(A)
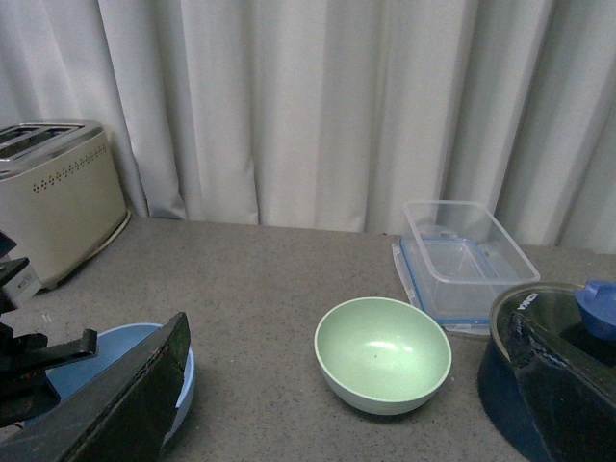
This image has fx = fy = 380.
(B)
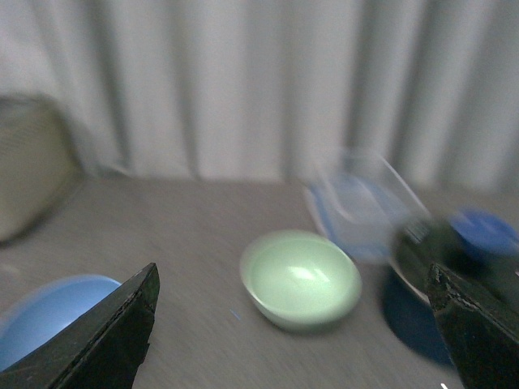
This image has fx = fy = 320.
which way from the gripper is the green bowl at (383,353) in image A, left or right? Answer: right
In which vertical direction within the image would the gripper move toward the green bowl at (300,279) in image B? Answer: down
